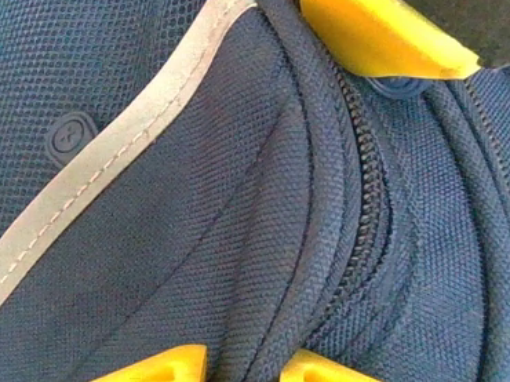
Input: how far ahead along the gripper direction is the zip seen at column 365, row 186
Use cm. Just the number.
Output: 1.2
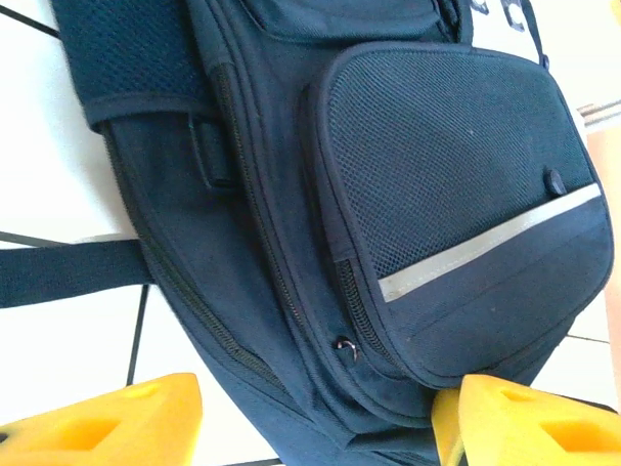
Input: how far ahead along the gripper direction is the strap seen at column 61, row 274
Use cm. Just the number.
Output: 8.0
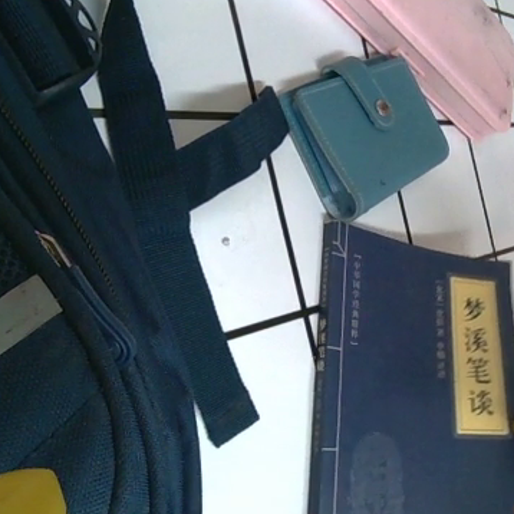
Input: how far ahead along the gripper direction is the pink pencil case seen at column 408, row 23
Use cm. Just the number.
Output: 30.3
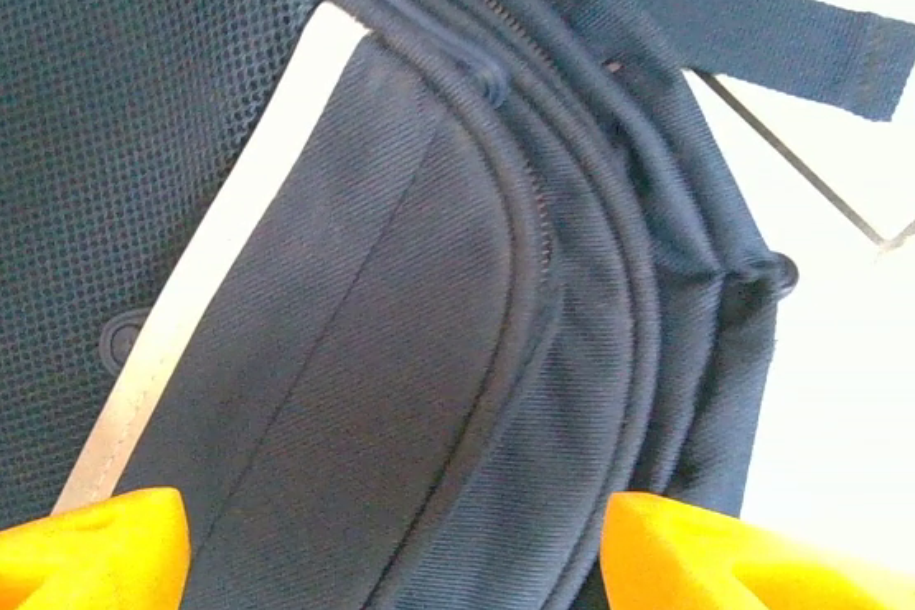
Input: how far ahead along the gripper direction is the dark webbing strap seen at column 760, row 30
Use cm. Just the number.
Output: 10.9
